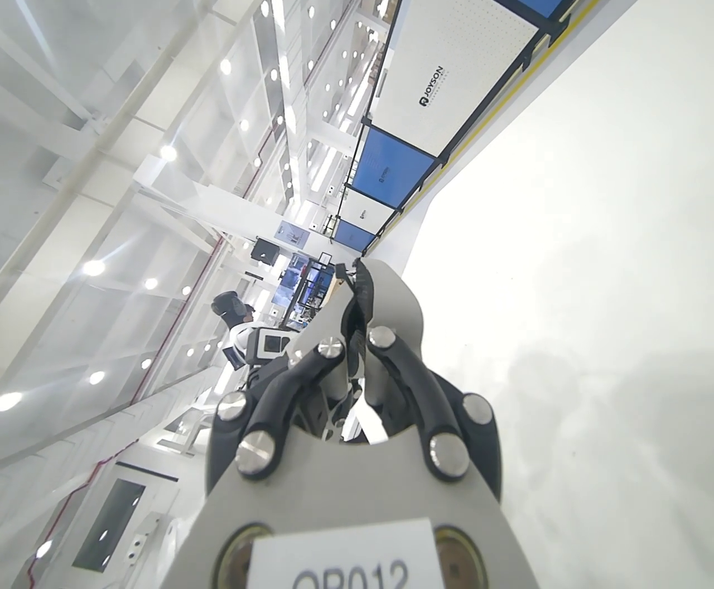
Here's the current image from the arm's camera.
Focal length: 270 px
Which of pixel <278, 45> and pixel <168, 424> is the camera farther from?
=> pixel <168, 424>
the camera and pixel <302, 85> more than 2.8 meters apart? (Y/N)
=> Y
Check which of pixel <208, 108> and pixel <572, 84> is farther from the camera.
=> pixel <208, 108>
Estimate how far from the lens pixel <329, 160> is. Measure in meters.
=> 5.91
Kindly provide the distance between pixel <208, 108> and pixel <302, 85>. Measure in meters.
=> 2.07
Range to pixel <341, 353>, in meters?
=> 0.09
